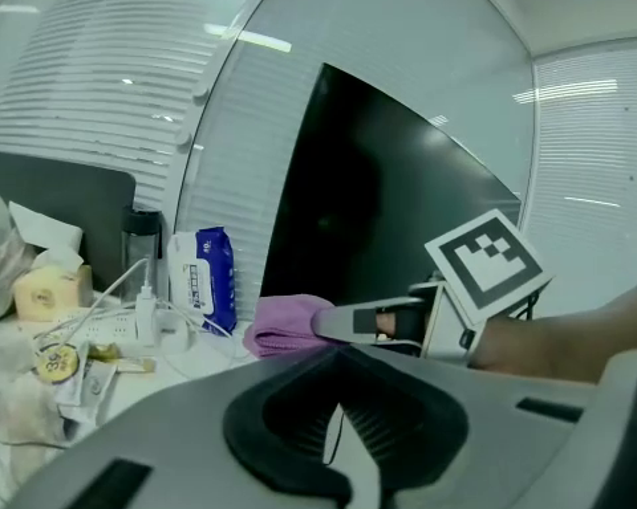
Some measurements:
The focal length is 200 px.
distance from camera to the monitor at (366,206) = 27.1 centimeters
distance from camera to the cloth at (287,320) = 19.4 centimeters
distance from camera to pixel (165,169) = 30.7 centimeters
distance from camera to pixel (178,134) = 29.3 centimeters
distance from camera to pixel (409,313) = 13.1 centimeters
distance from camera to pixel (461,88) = 44.4 centimeters
